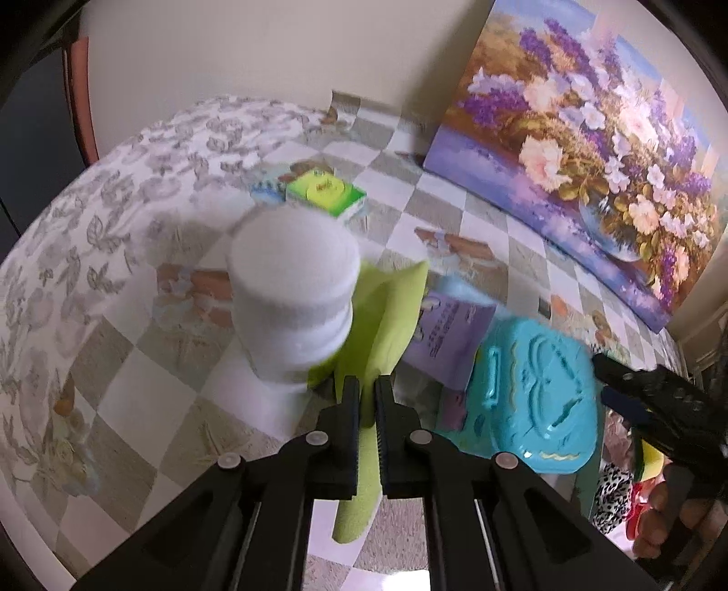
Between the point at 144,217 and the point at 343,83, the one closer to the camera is the point at 144,217.
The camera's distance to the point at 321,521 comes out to 0.13 m.
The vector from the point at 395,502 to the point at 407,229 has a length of 0.24 m.
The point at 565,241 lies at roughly 0.33 m from the camera.
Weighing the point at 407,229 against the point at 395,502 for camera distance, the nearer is the point at 395,502.
